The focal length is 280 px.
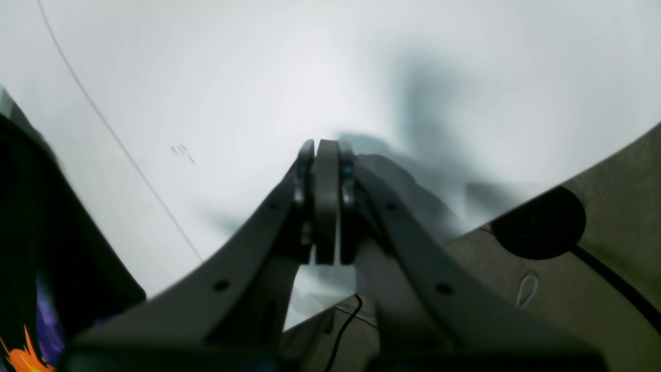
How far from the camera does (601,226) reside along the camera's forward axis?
726mm

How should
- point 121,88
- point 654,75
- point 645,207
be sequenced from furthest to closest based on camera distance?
point 645,207 > point 121,88 > point 654,75

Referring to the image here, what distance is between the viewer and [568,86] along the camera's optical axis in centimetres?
11.5

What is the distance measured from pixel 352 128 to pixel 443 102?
41 millimetres

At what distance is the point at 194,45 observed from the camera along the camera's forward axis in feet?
0.53

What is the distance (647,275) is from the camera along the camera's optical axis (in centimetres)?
71.8

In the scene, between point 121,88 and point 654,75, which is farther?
point 121,88

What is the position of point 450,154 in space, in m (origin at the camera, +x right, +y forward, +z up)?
(0.052, 0.122, 0.014)

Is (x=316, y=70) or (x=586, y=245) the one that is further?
(x=586, y=245)

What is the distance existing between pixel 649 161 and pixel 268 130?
0.96 meters

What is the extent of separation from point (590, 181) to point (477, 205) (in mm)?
841

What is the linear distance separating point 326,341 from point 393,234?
3.564ft

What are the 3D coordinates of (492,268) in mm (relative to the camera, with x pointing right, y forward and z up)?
(468, 818, -238)

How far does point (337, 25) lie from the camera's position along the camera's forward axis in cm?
13.7

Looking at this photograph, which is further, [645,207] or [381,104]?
[645,207]

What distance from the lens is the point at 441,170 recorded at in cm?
12.4

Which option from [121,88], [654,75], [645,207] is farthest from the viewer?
[645,207]

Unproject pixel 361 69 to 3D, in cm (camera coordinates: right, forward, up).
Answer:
(1.4, 13.2, 5.5)

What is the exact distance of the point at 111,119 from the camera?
187mm

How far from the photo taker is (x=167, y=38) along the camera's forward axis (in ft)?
0.54

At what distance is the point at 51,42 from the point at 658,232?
1.15 meters

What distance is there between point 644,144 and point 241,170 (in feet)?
3.15

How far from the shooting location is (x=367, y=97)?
130mm
